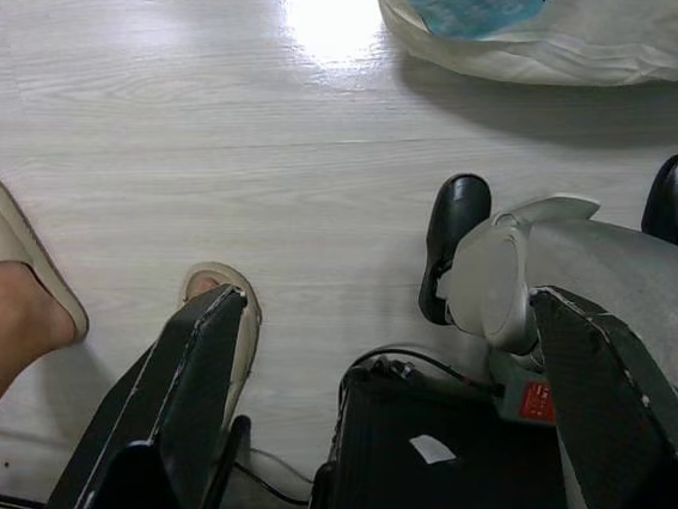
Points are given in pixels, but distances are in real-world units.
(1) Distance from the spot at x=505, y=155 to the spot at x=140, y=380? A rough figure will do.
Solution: 60 cm
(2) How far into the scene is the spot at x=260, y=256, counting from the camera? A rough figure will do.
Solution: 66 cm
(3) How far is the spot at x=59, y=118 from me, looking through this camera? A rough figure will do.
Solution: 63 cm
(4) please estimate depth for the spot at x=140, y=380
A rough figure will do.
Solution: 8 cm
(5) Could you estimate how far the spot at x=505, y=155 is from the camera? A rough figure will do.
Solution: 61 cm
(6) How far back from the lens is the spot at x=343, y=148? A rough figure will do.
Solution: 62 cm
